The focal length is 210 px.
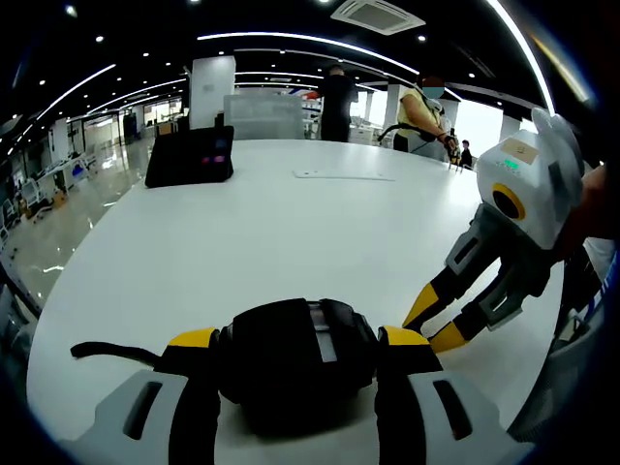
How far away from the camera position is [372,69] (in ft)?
13.199

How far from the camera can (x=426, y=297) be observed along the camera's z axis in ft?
0.503

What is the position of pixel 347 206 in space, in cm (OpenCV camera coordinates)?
(8.0, -5.5, 38.2)

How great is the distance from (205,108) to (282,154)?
4925mm

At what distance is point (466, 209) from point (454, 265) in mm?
504

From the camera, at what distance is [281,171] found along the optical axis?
527 millimetres

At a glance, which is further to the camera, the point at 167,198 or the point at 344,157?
the point at 344,157

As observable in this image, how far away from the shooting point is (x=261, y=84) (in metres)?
5.177

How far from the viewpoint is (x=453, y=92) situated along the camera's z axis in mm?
3544

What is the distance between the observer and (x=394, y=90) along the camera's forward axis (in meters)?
4.835

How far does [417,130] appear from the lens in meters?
1.238

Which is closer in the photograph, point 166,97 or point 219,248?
point 219,248

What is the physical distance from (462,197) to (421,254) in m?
0.534

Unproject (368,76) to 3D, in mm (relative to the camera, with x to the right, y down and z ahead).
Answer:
(2045, -5136, 4888)

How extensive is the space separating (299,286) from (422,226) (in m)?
0.280

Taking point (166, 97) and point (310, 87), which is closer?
point (166, 97)

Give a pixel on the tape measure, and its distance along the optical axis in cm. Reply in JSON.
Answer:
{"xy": [295, 374], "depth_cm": 6.7}

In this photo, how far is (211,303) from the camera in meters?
0.182
